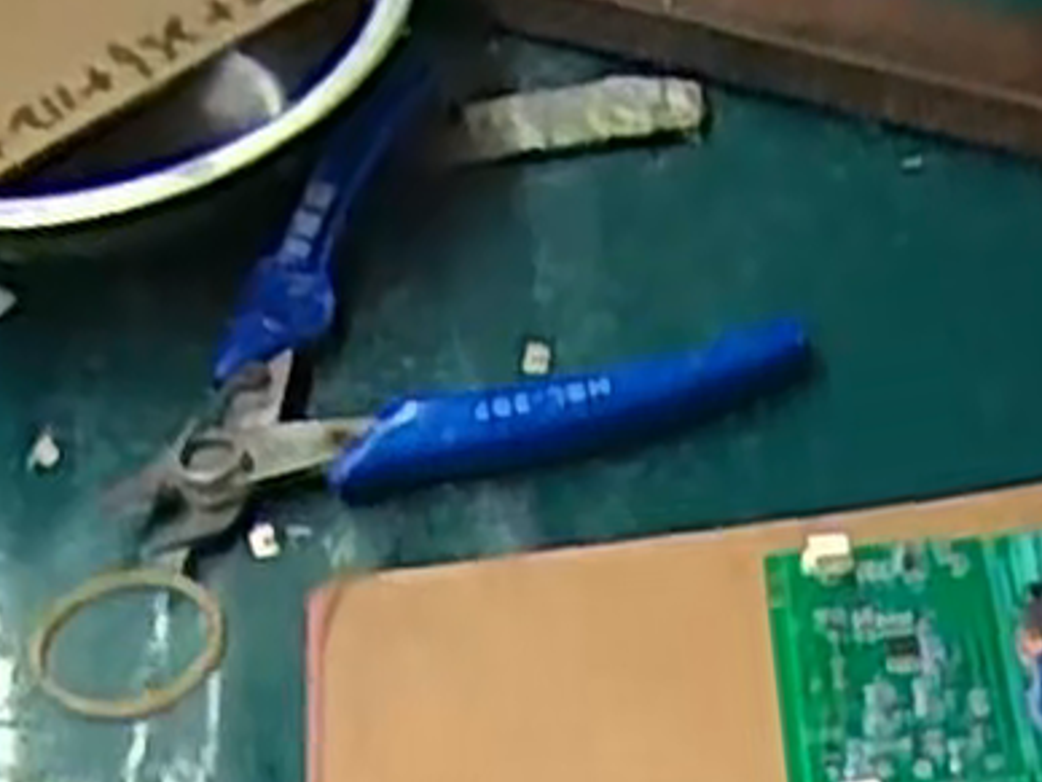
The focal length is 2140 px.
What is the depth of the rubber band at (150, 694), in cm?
36.0
